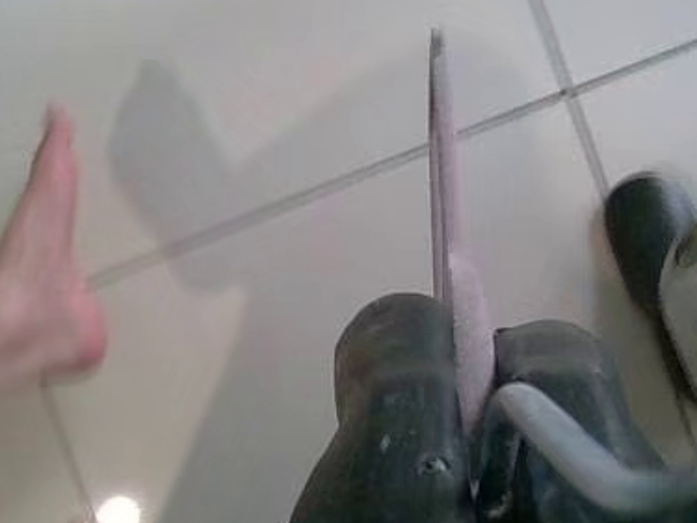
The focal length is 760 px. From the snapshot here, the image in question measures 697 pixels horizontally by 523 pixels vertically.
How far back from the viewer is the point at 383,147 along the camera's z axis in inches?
24.95

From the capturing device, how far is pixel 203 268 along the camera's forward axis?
26.37 inches

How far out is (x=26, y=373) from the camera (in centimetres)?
56.3

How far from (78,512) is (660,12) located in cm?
66.0

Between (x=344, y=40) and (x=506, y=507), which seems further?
(x=344, y=40)

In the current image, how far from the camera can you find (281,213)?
658 mm

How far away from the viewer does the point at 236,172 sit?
2.193 feet

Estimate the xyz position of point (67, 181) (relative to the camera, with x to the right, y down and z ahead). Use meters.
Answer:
(-0.212, -0.061, 0.590)

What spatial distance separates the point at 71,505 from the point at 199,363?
18.3 centimetres

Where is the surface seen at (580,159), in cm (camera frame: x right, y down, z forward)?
(18.7, -8.2, 59.3)

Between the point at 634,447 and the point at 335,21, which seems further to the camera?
the point at 335,21

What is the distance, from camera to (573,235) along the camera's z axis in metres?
0.593

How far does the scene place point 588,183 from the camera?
590 millimetres

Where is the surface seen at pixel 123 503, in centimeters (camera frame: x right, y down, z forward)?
(-20.3, 22.0, 69.8)

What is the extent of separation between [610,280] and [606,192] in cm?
6.9

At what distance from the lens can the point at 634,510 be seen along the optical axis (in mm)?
63

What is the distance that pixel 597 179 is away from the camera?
0.588m

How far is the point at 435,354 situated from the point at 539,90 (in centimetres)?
56.8

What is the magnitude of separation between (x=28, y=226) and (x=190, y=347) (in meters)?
0.172

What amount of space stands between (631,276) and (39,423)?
53.5 cm
